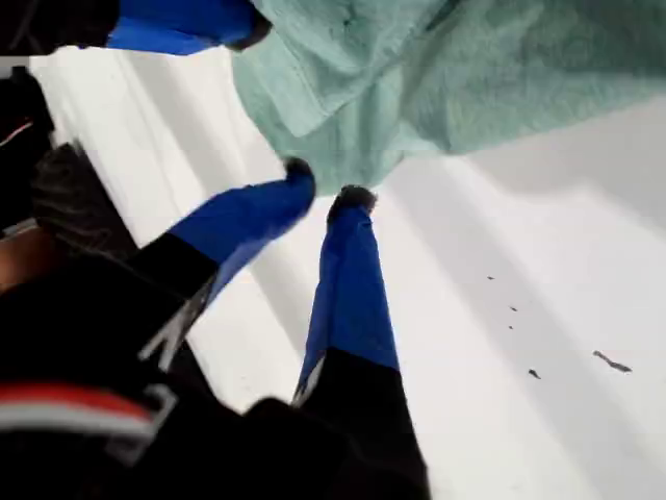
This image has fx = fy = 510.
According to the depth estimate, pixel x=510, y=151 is 16 centimeters from the camera.
